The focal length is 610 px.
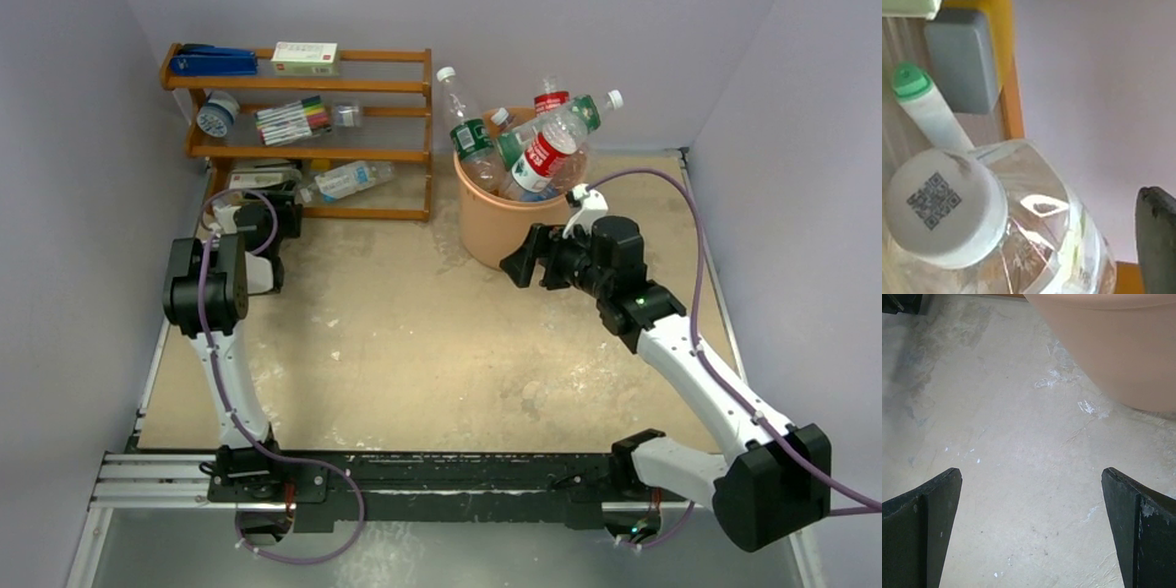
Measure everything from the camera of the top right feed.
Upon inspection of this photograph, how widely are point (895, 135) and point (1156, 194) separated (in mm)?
103

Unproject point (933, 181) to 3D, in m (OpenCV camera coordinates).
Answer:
(-0.025, 0.009, 0.160)

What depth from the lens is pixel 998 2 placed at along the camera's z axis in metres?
0.235

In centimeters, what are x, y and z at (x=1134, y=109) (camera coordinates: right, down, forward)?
(7.2, -2.6, 41.6)

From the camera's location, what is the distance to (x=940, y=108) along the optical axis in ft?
0.679

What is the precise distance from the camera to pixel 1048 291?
0.616ft

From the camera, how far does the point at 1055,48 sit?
396mm

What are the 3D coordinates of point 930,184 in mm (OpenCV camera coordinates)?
(-25, 9, 159)

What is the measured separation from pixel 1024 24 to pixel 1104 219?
0.592ft

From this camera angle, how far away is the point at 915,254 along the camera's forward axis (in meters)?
0.159

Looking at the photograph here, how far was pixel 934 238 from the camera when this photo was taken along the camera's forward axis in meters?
0.156

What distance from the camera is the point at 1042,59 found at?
40.3 centimetres

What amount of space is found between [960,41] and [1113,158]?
25.2 centimetres

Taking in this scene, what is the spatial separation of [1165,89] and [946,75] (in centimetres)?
21.4

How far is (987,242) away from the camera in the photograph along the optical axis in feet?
0.529

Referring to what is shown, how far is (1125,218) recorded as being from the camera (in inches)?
18.98
